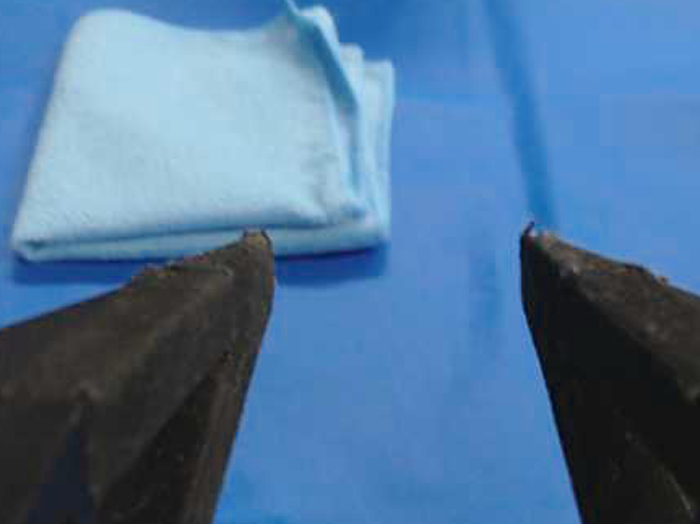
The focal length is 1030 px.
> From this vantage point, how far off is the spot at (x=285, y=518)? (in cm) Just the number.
35.2
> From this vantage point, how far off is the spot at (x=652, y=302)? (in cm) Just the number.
11.3
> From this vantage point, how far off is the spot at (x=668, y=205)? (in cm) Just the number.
46.5
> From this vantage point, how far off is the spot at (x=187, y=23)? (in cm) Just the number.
54.4
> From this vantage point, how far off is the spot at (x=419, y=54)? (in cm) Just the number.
53.5
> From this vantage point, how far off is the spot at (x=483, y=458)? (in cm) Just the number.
37.0
